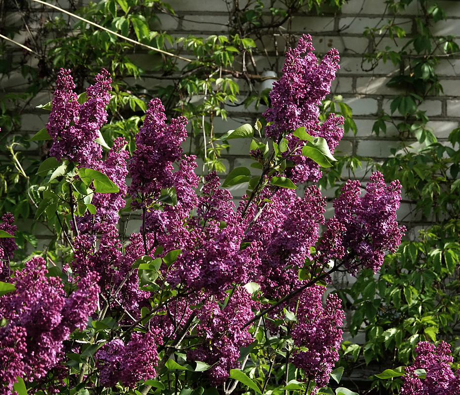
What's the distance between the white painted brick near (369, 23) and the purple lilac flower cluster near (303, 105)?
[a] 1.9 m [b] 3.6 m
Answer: a
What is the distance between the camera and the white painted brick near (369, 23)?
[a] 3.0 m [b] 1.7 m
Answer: a
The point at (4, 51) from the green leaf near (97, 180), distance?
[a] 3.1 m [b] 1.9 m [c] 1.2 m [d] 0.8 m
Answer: b
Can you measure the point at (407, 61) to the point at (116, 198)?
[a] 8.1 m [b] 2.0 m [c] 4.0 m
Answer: b
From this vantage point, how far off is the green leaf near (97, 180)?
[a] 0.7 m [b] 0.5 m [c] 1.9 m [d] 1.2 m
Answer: d
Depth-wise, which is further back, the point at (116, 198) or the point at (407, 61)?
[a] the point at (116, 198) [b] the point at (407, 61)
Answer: b
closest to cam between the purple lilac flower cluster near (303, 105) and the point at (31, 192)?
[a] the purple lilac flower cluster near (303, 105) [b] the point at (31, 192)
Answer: a
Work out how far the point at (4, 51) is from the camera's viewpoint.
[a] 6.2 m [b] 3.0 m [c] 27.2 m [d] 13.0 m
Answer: b
